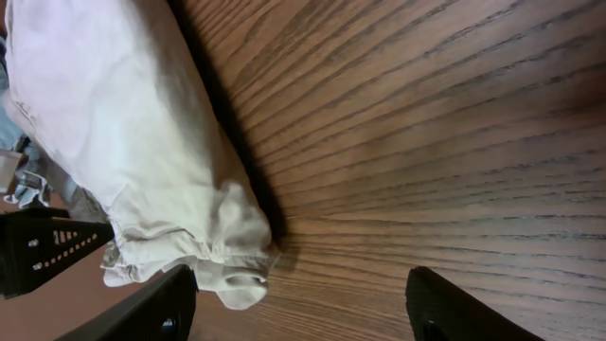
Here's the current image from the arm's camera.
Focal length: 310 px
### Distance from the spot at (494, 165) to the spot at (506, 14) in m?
0.056m

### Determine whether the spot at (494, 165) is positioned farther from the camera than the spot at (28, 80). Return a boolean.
False

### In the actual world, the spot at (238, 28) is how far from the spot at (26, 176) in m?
0.324m

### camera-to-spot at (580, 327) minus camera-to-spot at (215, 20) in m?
-0.058m

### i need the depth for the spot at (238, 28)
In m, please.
0.177m

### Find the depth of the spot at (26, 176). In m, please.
0.337m

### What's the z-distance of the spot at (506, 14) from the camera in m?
0.104m

